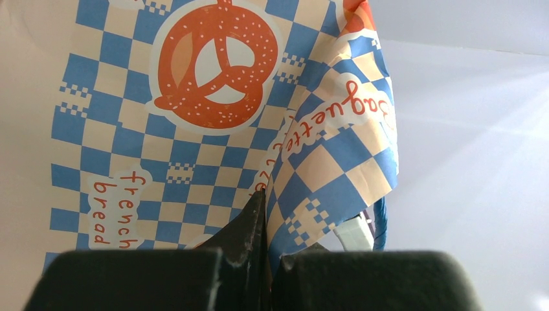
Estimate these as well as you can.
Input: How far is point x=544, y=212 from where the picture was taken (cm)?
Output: 63.2 cm
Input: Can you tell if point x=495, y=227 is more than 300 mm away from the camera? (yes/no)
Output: Yes
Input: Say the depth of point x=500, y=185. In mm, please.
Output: 653 mm
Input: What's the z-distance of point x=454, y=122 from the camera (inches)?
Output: 26.9 in
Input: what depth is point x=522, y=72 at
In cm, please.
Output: 65.3 cm
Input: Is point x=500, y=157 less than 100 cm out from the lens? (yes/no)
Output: Yes
